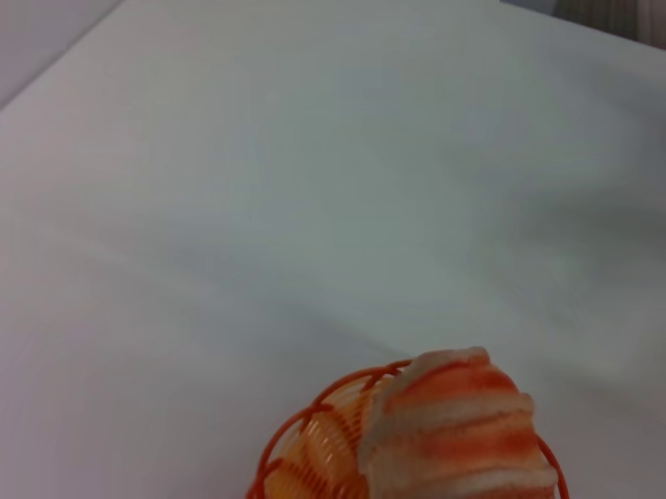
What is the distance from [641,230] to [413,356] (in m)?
0.205

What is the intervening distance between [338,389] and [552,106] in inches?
12.77

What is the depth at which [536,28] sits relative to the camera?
0.598m

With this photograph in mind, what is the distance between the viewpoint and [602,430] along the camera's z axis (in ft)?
1.119

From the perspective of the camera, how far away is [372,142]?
0.463 meters

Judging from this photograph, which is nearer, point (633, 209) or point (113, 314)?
point (113, 314)

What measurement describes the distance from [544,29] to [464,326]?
0.362 m

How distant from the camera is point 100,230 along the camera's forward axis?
1.243 feet

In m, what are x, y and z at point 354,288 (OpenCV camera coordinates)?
(0.017, 0.022, 0.377)

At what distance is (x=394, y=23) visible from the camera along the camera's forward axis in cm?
57.1

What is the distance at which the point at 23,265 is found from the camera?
35.5cm

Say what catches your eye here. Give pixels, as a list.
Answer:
- bread [458,430]

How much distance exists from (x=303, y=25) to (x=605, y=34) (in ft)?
0.955

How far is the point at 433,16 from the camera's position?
23.10 inches

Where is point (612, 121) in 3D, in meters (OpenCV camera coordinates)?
(0.232, -0.107, 0.520)

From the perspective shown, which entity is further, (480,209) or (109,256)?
(480,209)

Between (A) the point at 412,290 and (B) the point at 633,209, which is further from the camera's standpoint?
(B) the point at 633,209

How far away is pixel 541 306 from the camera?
389 millimetres
